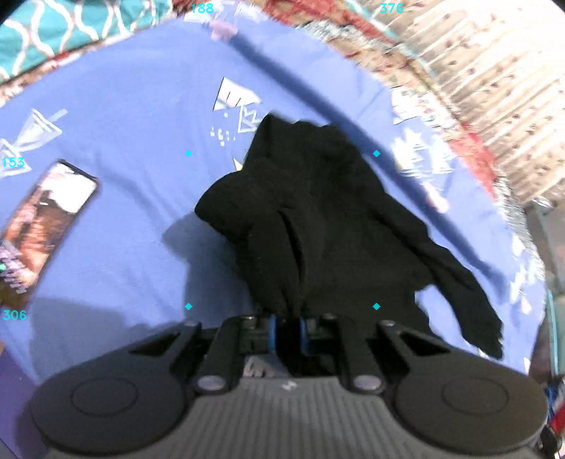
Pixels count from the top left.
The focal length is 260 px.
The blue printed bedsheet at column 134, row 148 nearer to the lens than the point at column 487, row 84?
Yes.
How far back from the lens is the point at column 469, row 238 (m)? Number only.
0.561
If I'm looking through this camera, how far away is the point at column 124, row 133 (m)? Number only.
0.227
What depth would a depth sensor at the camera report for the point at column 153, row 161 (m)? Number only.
0.237
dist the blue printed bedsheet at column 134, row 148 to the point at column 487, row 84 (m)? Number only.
1.467
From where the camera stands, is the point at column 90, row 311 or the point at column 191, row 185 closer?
point at column 90, row 311
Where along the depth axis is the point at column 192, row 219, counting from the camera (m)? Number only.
0.238
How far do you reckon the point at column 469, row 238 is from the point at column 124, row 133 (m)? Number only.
0.733
